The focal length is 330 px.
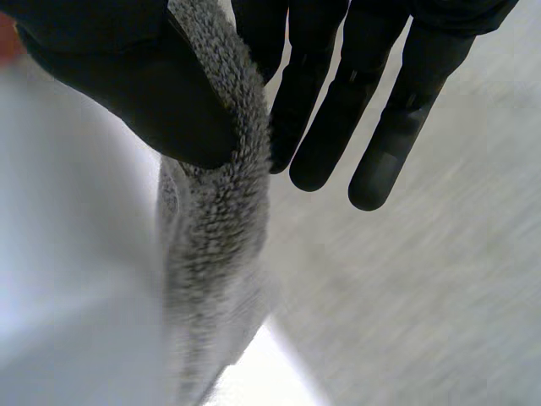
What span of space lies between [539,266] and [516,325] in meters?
0.10

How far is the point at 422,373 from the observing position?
0.58 metres

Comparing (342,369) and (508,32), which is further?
(342,369)

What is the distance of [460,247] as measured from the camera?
1.816 ft

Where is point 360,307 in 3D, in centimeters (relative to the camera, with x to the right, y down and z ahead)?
(17.0, 19.6, 60.7)

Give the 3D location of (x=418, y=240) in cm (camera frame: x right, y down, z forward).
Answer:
(26.0, 7.0, 57.3)

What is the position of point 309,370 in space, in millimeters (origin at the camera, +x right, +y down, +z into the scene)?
(81, 324, 632)

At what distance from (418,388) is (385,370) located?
62mm

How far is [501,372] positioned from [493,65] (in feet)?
1.64

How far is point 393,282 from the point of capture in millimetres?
588

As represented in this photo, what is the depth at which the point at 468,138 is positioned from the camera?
0.54 meters

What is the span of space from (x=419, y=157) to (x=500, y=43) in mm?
213

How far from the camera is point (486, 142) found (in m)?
0.54

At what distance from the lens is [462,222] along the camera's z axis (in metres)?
0.55

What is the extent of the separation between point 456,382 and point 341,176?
0.40 meters

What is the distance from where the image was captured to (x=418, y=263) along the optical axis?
1.884 feet

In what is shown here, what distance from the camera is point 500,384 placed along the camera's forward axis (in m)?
0.54

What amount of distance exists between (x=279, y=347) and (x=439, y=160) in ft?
1.40

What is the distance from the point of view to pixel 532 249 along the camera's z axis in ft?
1.71
